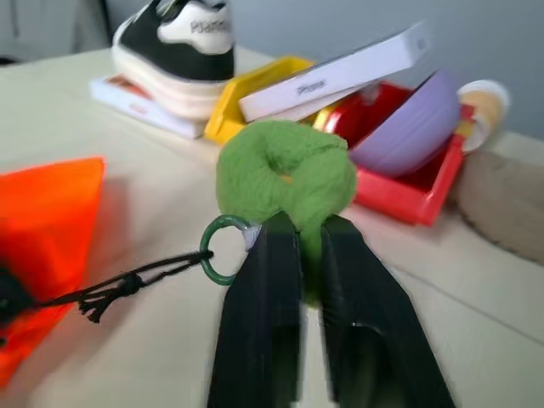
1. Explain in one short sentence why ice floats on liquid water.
Ice floats because it is less dense than liquid water.
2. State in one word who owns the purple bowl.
Unknown
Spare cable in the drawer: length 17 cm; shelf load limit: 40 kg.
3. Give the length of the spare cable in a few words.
17 cm
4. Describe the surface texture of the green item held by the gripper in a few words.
Soft and fuzzy
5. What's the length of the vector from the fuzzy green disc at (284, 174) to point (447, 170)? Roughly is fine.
23 centimeters
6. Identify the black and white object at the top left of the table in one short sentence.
It is a shoe with a thick white sole.
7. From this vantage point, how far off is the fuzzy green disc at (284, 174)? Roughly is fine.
11 centimeters
